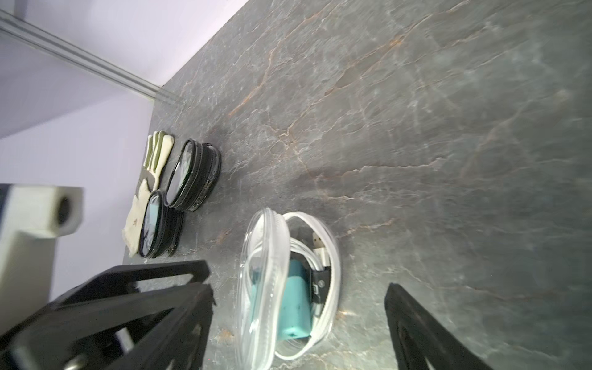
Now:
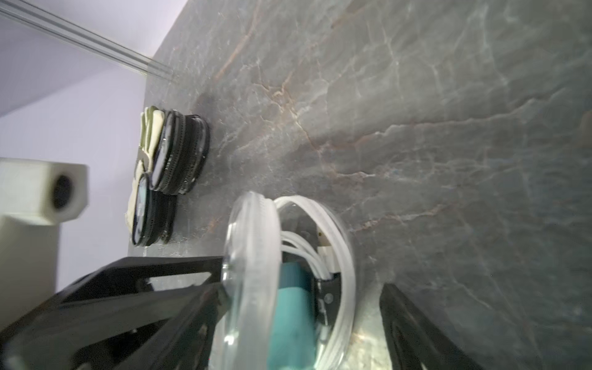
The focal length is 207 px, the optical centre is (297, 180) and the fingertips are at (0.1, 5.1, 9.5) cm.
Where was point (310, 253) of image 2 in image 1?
[309, 252]
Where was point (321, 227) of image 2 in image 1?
[318, 234]
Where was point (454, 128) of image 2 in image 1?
[400, 170]
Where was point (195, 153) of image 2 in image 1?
[208, 175]
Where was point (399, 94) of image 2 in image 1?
[369, 146]
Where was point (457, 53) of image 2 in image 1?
[402, 125]
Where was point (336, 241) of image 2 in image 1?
[328, 244]
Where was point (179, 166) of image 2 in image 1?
[195, 186]
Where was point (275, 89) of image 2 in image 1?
[282, 131]
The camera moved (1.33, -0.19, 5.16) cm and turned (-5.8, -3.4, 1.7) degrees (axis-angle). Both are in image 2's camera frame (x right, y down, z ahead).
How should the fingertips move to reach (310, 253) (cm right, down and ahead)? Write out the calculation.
Match in image 1: (309, 252)
Lens distortion: small, but non-square pixels can throw off triangulation
Depth by eye ≈ 12.5 cm
Right of the camera ≈ 0.8 cm
Down from the camera ≈ 4.1 cm
From the fingertips = (right, down, depth) − fingertips = (0.8, 4.1, 12.5) − (0.1, 5.1, 9.5) = (0.7, -1.0, 3.0) cm
If I closed now, would that point be between the fingertips? no
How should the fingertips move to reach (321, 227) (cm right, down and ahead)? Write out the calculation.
Match in image 1: (318, 234)
Lens distortion: small, but non-square pixels can throw off triangulation
Depth by eye ≈ 12.1 cm
Right of the camera = (x − centre x) × depth ÷ focal length = (321 − 297) × 12.1 ÷ 207 = 1.4 cm
Down from the camera = (y − centre y) × depth ÷ focal length = (227 − 180) × 12.1 ÷ 207 = 2.7 cm
From the fingertips = (right, down, depth) − fingertips = (1.4, 2.7, 12.1) − (0.1, 5.1, 9.5) = (1.3, -2.4, 2.6) cm
If I closed now, would that point be between the fingertips? no
